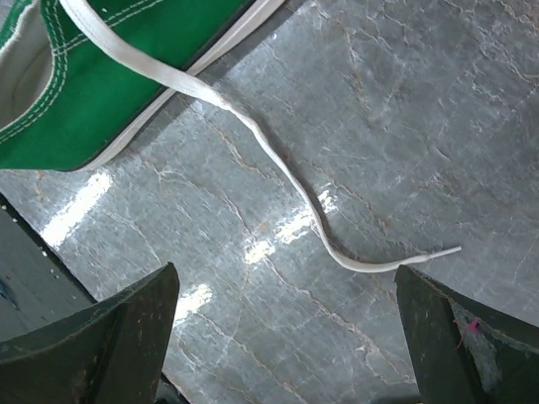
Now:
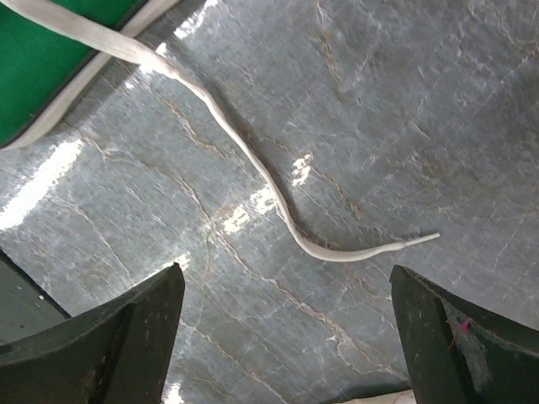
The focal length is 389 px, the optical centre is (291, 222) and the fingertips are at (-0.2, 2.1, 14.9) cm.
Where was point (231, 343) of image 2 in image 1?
[265, 352]
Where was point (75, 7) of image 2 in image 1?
[152, 52]
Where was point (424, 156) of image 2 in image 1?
[445, 177]
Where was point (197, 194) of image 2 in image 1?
[240, 211]
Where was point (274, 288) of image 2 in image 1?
[308, 299]
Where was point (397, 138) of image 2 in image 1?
[420, 160]
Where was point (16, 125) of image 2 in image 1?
[92, 150]
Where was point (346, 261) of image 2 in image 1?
[373, 272]
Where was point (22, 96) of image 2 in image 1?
[102, 125]
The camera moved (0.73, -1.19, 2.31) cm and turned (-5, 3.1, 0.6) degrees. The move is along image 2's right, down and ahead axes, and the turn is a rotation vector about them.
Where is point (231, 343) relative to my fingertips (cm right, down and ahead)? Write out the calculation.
Match in image 1: (265, 352)
Lens distortion: small
With the camera's turn undone = (265, 352) rotated by (5, -3.1, -0.6) degrees = (246, 316)
Parallax in y = 316 - 343 = -27 px
Pixels from centre = 316 - 222 = 94 px
Depth = (focal length * move down - pixels from centre * move ahead) / parallax = (389 * (-1.19) - 94 * 2.31) / (-27) = (-462.91 - 217.14) / (-27) = -680.05 / (-27) = 25.2 cm
Right of the camera = (x - centre x) * depth / focal length = (231 - 291) * 25.2 / 389 = -3.9 cm
Down from the camera = (y - centre y) * depth / focal length = (343 - 222) * 25.2 / 389 = 7.8 cm
From the fingertips = (right, down, depth) - fingertips = (-3.9, 7.8, 25.2) - (-0.2, 2.1, 14.9) = (-3.7, 5.7, 10.3) cm
Between the fingers? no
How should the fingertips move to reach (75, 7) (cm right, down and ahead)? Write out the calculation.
Match in image 1: (152, 52)
Lens distortion: small
With the camera's turn undone = (152, 52) rotated by (5, -3.1, -0.6) degrees = (119, 7)
Parallax in x = 119 - 75 = 44 px
Pixels from centre = 119 - 291 = -172 px
Depth = (focal length * move right - pixels from centre * move ahead) / parallax = (389 * 0.73 - (-172) * 2.31) / 44 = (283.97 - (-397.32)) / 44 = 681.29 / 44 = 15.5 cm
Right of the camera ≈ -8.7 cm
Down from the camera ≈ -8.7 cm
From the fingertips = (right, down, depth) - fingertips = (-8.7, -8.7, 15.5) - (-0.2, 2.1, 14.9) = (-8.5, -10.8, 0.6) cm
Between the fingers? no
